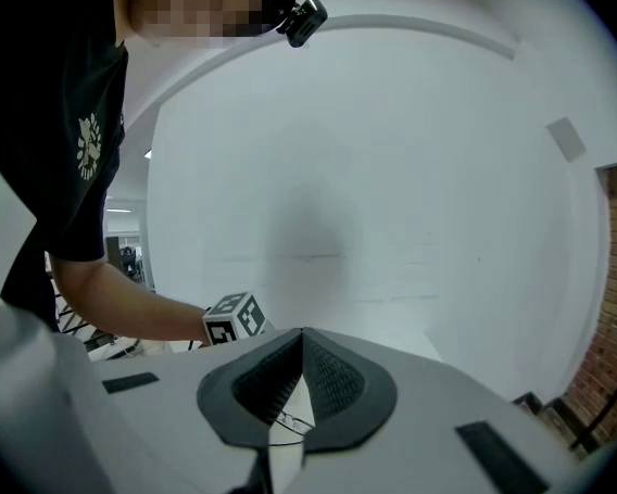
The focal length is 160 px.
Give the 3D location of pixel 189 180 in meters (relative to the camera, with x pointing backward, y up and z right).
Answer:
(-0.616, 0.303, -0.539)

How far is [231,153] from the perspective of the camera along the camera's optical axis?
56.0 cm

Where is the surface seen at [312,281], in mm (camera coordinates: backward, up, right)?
(-521, -112, 13)

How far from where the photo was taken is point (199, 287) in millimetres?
637

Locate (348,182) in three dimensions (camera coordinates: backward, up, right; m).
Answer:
(-0.477, 0.196, 0.122)

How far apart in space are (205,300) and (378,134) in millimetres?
923

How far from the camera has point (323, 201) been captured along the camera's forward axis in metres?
0.499

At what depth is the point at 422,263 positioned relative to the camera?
1.439 feet

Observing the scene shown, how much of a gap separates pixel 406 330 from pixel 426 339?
84 millimetres

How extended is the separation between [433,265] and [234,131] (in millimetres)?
869

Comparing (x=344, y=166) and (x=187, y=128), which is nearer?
(x=344, y=166)

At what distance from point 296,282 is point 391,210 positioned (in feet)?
1.233

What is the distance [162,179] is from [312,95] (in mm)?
845

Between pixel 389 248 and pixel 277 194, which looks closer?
pixel 389 248

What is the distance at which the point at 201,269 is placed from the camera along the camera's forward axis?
626mm

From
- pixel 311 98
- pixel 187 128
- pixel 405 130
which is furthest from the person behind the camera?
pixel 187 128

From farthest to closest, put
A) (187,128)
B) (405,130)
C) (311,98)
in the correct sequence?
(187,128), (311,98), (405,130)

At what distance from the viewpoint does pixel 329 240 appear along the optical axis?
50.1 centimetres

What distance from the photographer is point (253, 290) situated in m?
0.573

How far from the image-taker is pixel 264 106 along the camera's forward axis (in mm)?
519

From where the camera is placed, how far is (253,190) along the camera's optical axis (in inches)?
21.56

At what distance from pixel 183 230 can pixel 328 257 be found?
661 millimetres

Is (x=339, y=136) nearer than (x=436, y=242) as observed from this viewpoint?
No
